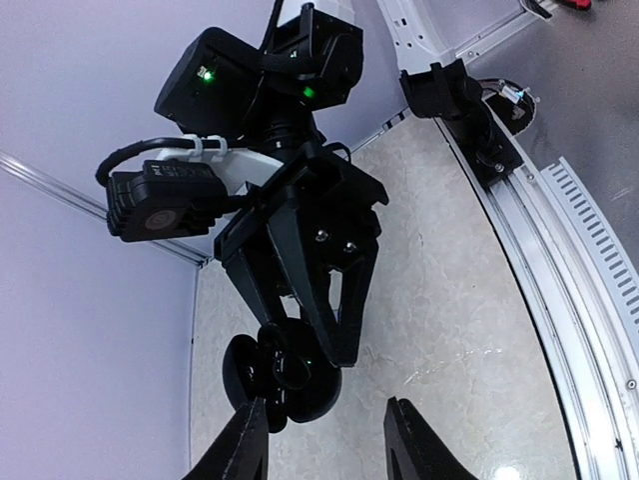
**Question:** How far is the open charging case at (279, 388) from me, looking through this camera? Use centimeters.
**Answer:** 14.2 centimeters

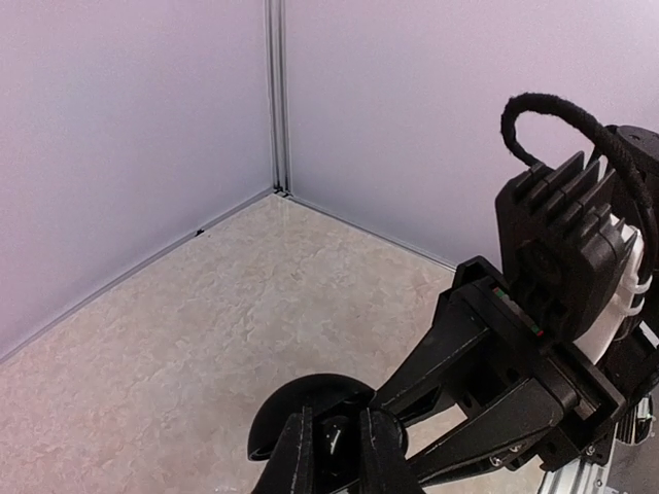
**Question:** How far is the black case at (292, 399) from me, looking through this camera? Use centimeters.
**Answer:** 11.1 centimeters

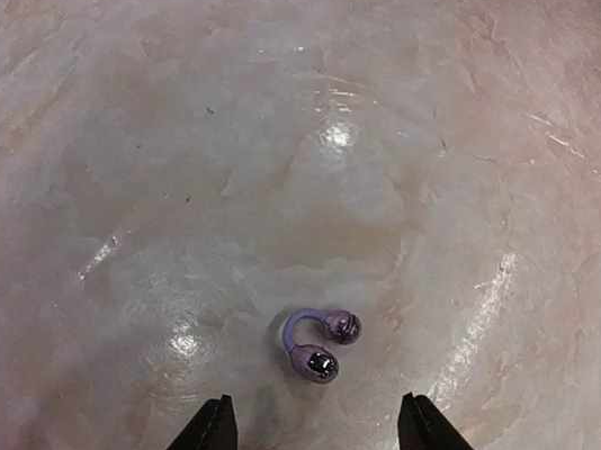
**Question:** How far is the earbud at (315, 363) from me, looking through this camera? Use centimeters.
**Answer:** 14.0 centimeters

